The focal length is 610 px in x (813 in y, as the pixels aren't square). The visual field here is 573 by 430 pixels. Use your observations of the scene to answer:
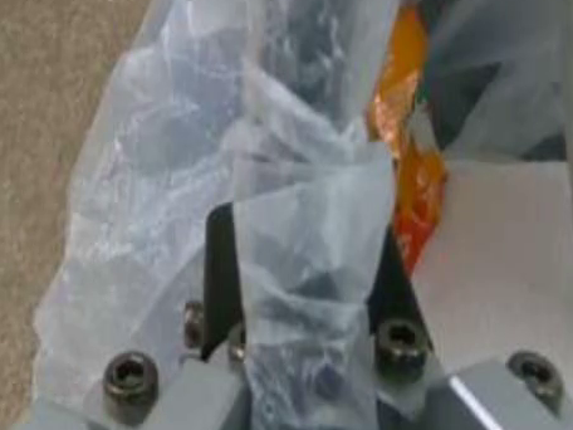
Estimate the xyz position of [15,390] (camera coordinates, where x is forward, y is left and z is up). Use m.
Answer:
(0.314, 0.143, -0.070)

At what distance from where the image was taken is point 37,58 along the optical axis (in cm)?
34.4

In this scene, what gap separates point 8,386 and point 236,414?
0.889 feet

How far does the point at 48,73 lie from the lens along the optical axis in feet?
1.128

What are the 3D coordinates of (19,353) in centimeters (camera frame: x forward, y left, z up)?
(31.7, 14.3, -5.6)

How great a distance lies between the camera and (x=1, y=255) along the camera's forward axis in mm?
322

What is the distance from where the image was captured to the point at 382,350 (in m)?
0.102

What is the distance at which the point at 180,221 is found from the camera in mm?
148

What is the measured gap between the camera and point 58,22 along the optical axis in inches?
13.78

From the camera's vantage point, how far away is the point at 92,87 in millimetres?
347

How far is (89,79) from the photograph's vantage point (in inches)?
13.69

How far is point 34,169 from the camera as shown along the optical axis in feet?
1.094

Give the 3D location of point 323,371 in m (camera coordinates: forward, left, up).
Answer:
(0.088, -0.005, -0.016)
